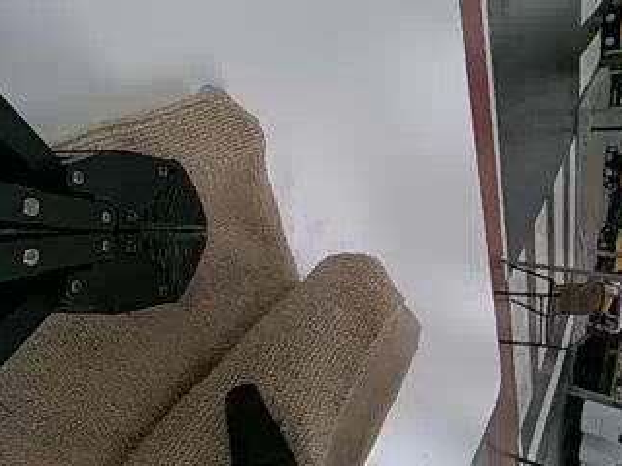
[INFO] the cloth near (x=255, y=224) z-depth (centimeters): 23
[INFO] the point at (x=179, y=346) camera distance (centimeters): 21
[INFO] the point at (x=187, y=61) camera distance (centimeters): 21
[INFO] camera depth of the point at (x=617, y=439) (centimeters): 689
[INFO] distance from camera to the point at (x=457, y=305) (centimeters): 52
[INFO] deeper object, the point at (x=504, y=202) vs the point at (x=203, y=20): point at (x=504, y=202)
